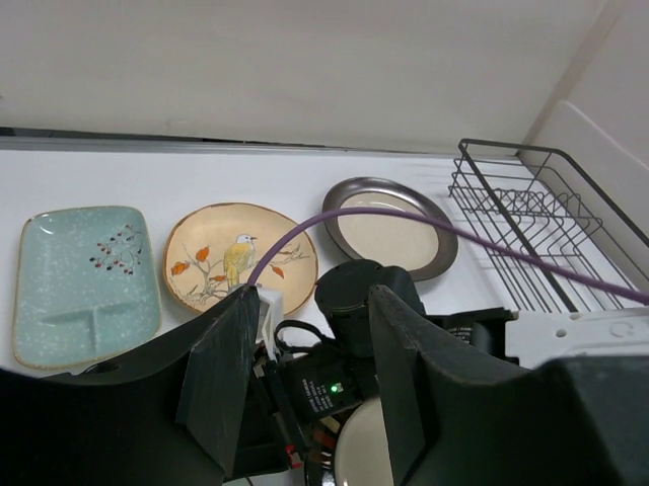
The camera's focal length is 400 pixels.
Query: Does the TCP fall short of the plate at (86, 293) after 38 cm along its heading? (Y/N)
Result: N
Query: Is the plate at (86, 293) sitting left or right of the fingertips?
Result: Left for the plate at (86, 293).
